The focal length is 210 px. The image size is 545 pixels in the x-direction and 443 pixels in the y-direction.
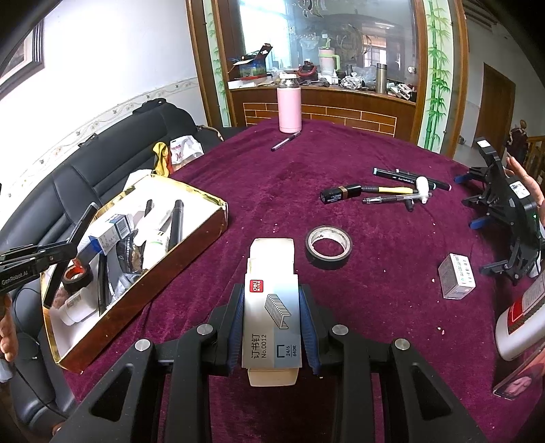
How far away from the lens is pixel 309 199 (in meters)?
0.336

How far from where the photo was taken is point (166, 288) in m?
0.233

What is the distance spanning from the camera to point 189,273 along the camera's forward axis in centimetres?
24.9

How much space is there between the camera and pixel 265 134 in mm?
565

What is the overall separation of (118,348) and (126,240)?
0.502 ft

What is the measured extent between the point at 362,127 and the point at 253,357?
47.98 inches

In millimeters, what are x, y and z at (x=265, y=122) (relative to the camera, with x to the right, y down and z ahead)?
(-14, -391, 649)

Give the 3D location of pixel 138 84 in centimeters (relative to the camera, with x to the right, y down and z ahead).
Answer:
(-93.7, -108.0, 97.3)

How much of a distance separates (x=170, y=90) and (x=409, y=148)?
1.674 metres

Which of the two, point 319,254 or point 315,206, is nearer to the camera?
point 319,254

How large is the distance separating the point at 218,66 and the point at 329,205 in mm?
1605

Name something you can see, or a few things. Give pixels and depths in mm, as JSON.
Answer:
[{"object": "tape roll", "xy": [329, 247], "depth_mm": 262}]

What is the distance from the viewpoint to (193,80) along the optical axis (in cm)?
135.3

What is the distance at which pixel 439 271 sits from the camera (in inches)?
8.10

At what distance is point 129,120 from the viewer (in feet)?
3.096

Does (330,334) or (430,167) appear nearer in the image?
(330,334)

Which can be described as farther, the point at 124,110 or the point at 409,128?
the point at 124,110

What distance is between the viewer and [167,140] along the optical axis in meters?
1.129
